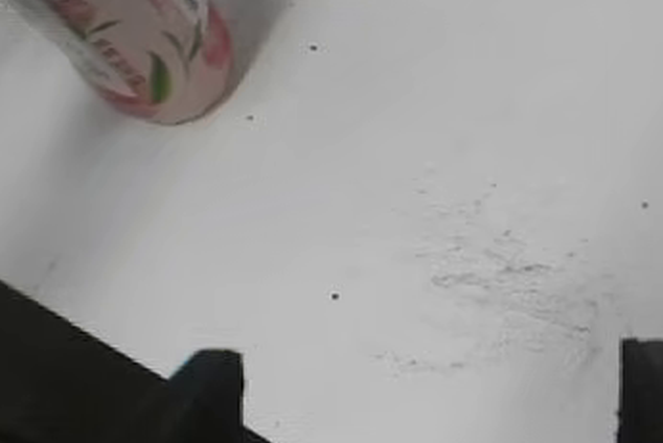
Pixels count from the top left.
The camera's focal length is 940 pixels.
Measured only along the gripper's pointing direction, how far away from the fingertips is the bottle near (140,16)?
About 25 centimetres along the axis.
